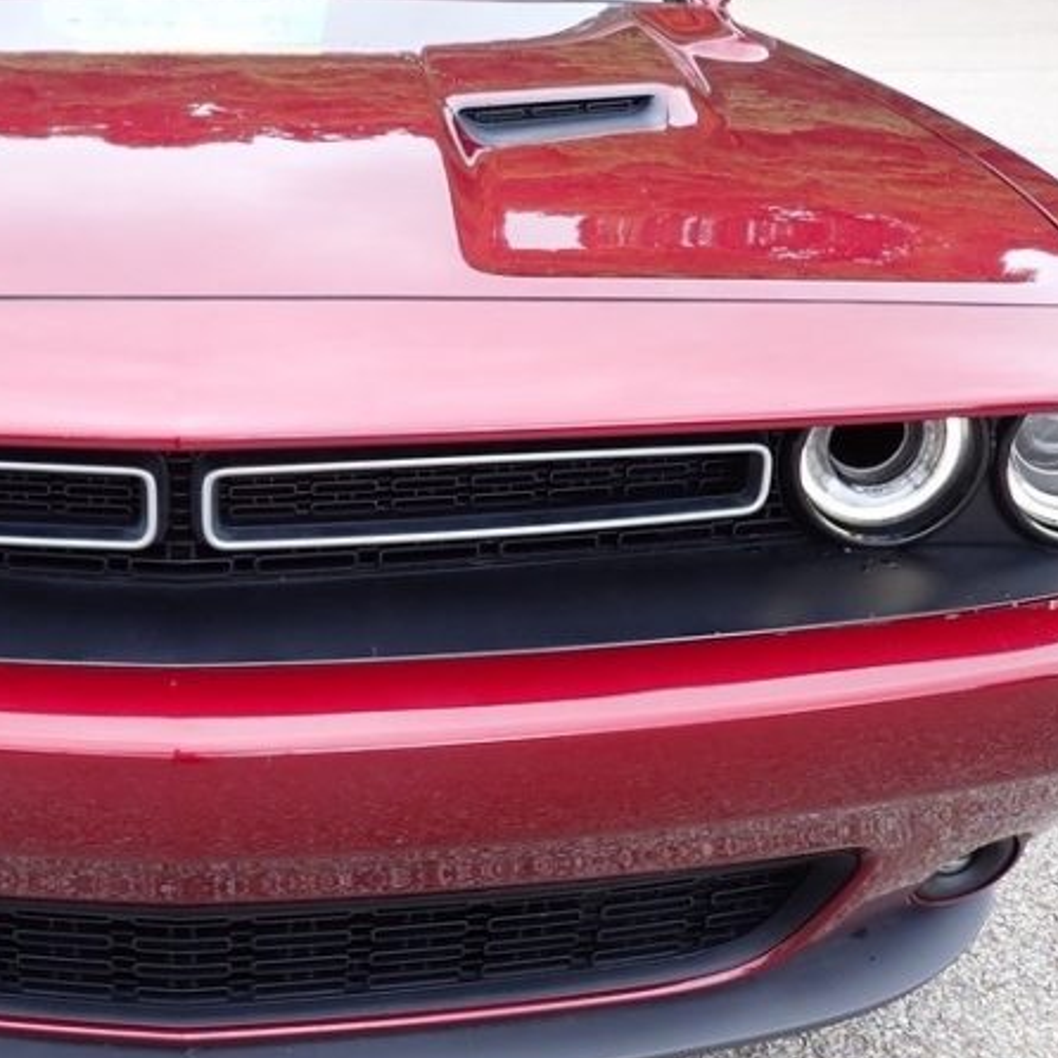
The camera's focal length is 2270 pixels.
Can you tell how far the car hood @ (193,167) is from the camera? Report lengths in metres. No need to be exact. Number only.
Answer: 2.1
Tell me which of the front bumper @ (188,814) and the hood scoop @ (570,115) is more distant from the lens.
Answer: hood scoop
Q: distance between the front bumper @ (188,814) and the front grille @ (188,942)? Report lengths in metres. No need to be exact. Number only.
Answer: 0.2
